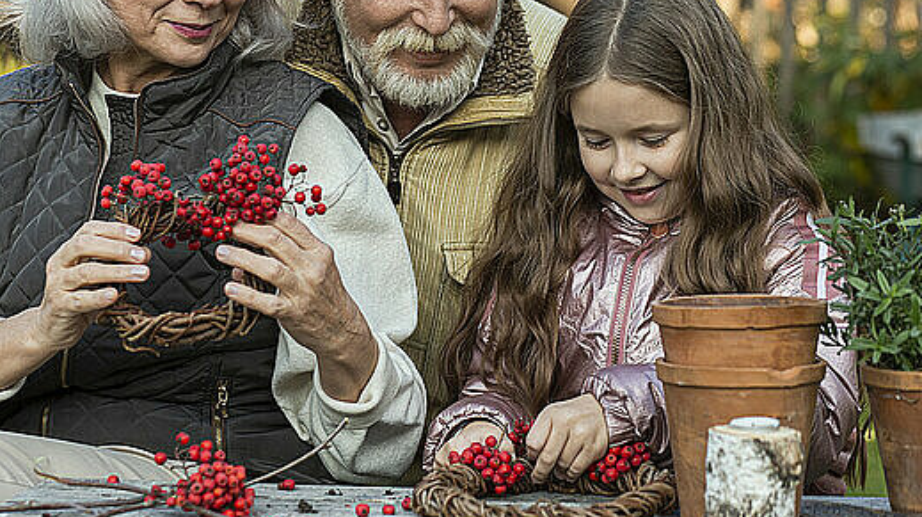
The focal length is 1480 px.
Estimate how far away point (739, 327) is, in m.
2.016
